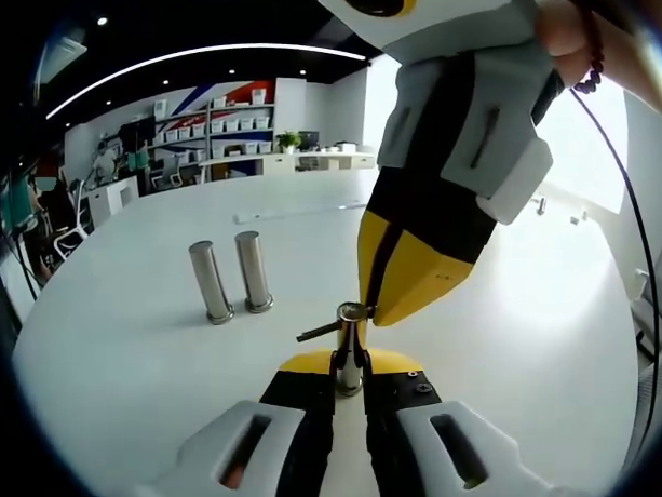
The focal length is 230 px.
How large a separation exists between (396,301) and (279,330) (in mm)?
112

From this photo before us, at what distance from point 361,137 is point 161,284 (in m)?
4.772

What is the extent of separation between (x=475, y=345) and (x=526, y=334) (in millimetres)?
63

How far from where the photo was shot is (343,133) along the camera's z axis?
483.7cm

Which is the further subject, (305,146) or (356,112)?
(356,112)

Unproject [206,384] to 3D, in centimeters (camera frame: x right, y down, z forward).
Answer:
(-8.1, 8.6, 11.2)

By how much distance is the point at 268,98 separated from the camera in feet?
14.698

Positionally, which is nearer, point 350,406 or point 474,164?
point 474,164

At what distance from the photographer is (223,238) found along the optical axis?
315 millimetres

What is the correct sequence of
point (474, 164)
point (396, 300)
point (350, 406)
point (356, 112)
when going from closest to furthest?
point (474, 164), point (396, 300), point (350, 406), point (356, 112)

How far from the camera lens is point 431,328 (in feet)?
0.533

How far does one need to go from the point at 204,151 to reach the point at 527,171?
18.082ft

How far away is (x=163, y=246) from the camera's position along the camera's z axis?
0.287m

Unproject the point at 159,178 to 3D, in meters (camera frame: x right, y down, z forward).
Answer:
(-3.352, -1.335, 3.361)

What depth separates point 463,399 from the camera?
10.1 centimetres

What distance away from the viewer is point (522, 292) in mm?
194

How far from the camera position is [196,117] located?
3964mm
